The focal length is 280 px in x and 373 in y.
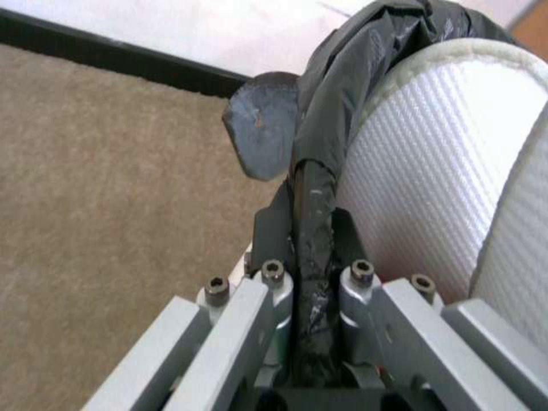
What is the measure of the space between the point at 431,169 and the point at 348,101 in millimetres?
58

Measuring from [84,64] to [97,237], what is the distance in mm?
234

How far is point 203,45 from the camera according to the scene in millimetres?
470

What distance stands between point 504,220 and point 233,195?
1.354 feet

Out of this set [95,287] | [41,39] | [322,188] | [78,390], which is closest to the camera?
[322,188]

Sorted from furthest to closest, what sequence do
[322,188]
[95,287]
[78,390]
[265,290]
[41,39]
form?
[41,39], [95,287], [78,390], [322,188], [265,290]

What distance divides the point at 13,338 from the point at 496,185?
490 millimetres

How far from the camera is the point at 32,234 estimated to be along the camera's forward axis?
374 millimetres

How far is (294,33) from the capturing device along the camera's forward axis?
45.5 cm

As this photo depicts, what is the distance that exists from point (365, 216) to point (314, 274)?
78mm

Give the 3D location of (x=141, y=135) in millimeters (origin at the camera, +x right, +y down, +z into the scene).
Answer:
(-224, -90, 471)

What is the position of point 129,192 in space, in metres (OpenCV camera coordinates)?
(-0.227, -0.015, 0.436)

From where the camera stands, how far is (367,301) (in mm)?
85

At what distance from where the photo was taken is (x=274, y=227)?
109 millimetres

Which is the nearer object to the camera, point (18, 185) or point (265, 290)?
point (265, 290)

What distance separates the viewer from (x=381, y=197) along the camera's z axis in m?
0.152

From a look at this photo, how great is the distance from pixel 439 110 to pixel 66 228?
45.9 centimetres

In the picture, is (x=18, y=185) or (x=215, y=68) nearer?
(x=18, y=185)

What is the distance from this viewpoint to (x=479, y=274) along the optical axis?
0.468ft

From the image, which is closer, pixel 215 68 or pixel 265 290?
pixel 265 290

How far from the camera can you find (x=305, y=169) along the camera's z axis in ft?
0.348

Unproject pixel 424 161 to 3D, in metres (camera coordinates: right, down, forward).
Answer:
(0.076, -0.017, 0.139)

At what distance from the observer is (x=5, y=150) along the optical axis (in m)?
0.393
